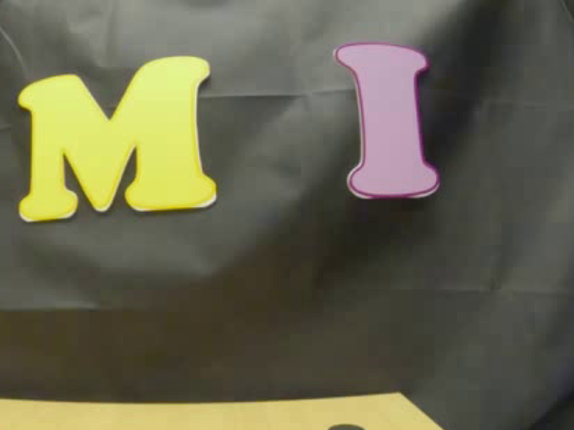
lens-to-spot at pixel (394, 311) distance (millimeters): 663
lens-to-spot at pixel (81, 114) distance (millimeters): 710
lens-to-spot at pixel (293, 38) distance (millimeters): 738
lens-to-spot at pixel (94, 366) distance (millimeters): 637
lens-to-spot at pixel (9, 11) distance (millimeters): 738
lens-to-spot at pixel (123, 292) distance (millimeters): 655
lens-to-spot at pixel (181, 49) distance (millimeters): 736
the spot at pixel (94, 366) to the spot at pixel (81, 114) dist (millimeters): 497
